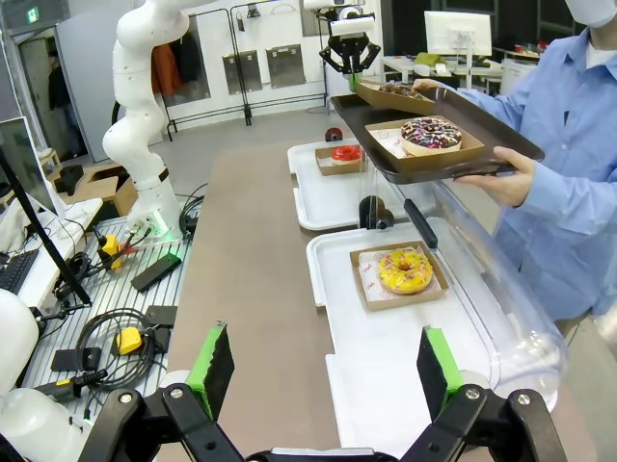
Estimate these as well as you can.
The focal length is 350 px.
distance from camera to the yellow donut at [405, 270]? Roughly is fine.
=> 0.6 m
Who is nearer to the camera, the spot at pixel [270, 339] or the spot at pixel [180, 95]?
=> The spot at pixel [270, 339]
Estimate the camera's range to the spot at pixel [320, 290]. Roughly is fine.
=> 0.6 m
